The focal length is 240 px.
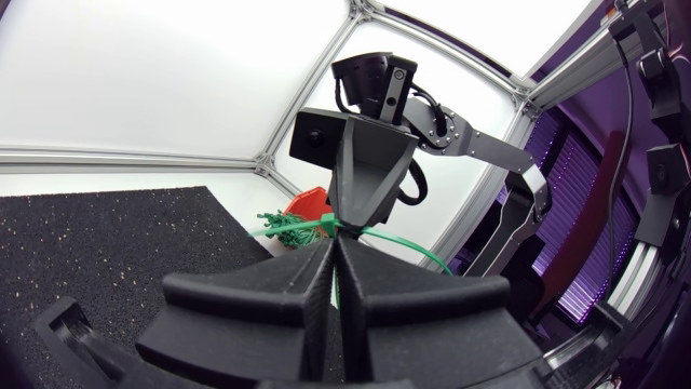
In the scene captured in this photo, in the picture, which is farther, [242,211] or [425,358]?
[242,211]

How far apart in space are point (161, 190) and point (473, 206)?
33.87 inches

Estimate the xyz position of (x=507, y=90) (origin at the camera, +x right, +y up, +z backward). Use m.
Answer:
(0.584, 0.290, -0.641)

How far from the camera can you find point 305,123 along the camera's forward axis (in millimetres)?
202

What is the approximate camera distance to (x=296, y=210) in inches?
25.05

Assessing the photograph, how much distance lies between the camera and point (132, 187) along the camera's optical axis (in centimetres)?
39.4

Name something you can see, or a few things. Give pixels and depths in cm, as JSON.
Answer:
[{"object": "corner joint", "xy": [259, 162], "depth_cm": 90.6}]

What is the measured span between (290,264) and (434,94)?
82.6 centimetres

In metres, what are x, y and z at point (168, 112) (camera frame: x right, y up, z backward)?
(-0.413, 0.157, -0.492)

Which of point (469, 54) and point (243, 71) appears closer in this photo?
point (243, 71)

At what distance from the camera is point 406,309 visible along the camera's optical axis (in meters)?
0.036

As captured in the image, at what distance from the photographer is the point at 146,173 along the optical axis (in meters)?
0.468

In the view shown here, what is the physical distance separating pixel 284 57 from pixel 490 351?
838 millimetres

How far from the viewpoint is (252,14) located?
0.510 metres

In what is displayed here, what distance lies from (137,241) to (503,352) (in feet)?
1.466

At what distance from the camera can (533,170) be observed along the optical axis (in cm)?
33.0

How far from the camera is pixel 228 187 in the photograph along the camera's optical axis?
26.98 inches
